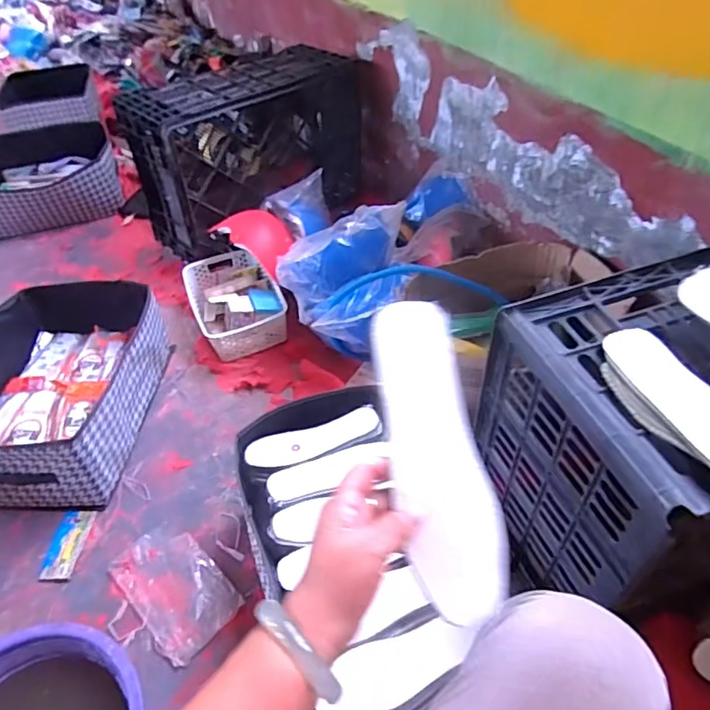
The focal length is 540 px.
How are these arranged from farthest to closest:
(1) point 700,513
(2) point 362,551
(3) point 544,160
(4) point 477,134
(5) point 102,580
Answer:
(4) point 477,134, (3) point 544,160, (5) point 102,580, (1) point 700,513, (2) point 362,551

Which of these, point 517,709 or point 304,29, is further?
point 304,29

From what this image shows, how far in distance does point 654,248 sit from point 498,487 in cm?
49.7

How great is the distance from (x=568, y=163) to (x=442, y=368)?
767 mm

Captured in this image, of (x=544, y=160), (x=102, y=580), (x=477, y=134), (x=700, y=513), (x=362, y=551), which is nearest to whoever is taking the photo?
(x=362, y=551)

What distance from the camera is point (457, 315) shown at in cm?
100.1

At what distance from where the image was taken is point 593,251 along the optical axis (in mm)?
1019

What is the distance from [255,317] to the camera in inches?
48.42

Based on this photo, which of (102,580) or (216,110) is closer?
(102,580)

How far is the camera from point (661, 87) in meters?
0.79

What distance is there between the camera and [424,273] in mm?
982

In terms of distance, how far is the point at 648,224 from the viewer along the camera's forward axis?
89.3 centimetres

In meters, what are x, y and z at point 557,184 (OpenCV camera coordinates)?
(0.388, -0.328, 1.041)

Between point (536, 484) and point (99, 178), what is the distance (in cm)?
157.2

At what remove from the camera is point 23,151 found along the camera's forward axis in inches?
70.92

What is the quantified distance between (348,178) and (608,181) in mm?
918

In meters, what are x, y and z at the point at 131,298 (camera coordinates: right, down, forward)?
(-0.495, -0.125, 1.199)

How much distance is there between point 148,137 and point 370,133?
66.4cm

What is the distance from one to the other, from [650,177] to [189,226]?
3.292 feet

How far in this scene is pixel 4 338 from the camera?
1106 millimetres

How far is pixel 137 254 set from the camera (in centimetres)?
156.0

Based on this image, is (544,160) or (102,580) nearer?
(102,580)

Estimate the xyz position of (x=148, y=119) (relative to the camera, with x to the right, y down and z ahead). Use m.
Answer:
(-0.459, -0.522, 1.204)
